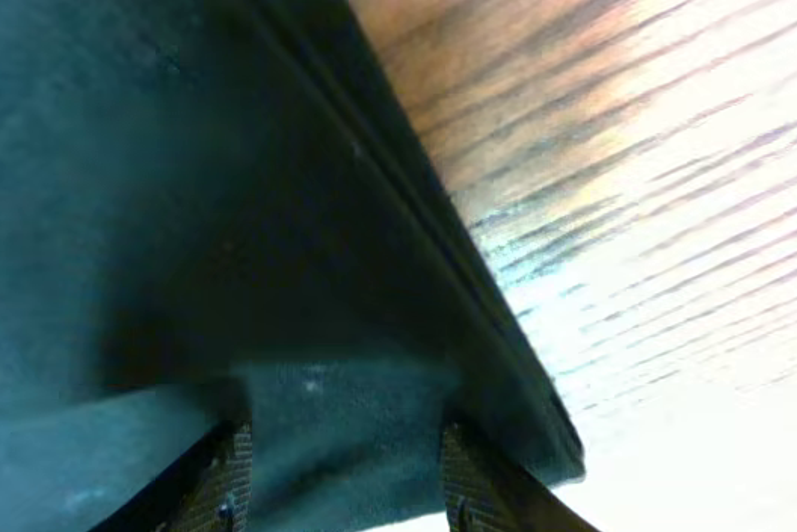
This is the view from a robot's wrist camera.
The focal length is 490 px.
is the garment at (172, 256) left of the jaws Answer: yep
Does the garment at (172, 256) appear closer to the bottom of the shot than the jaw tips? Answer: nope
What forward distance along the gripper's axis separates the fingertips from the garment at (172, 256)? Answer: around 0.6cm
